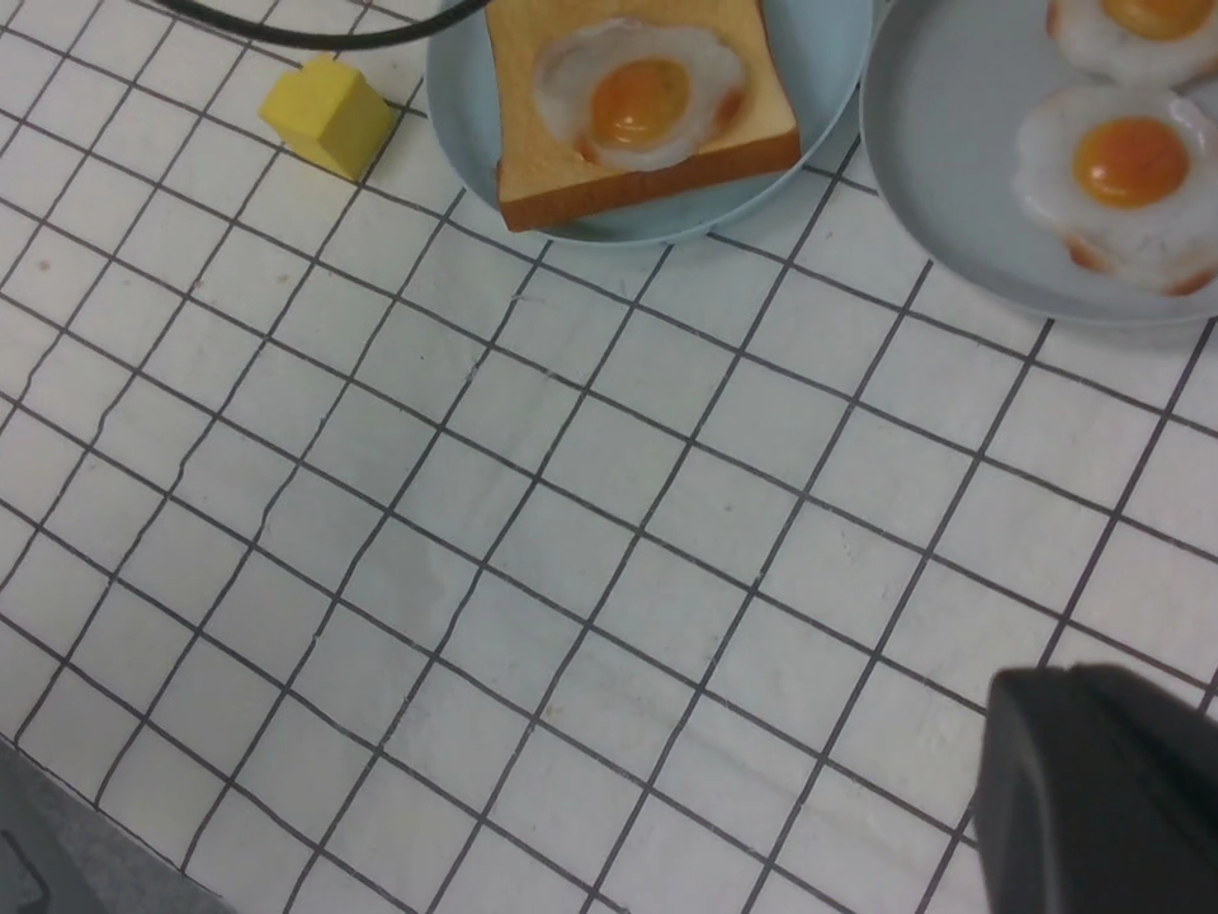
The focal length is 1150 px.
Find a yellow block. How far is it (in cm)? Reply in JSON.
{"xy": [330, 116], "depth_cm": 48.5}
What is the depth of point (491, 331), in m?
0.475
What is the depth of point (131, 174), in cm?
55.0
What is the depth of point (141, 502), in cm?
49.6
